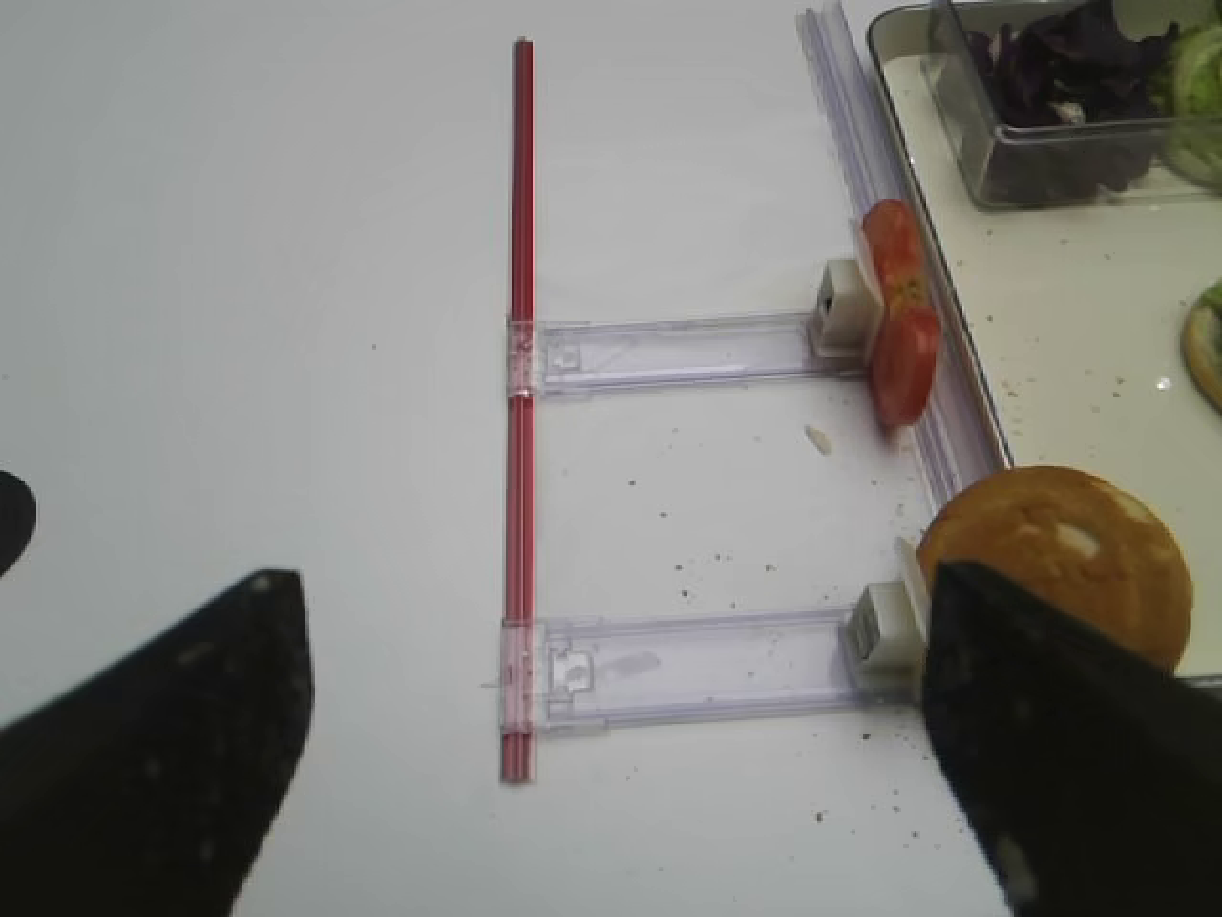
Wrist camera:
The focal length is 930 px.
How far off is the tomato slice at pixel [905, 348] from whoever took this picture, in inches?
13.8 in
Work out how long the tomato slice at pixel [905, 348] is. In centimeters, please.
4.5 cm
